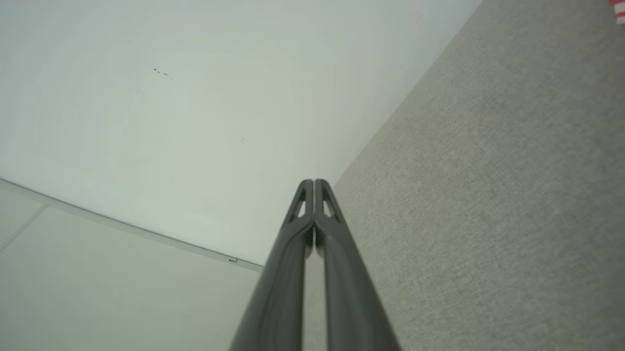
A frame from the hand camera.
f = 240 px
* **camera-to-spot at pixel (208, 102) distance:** 65.6 centimeters
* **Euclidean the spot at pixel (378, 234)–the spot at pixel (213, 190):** 70.4 centimeters
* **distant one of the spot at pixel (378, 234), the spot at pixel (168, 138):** the spot at pixel (168, 138)
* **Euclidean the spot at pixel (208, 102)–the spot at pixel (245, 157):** 19.1 centimeters
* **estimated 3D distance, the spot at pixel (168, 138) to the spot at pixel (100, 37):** 29.7 centimeters
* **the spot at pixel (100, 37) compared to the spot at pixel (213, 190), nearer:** the spot at pixel (100, 37)
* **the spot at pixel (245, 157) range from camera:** 75.1 centimeters
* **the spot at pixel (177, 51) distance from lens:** 58.4 centimeters
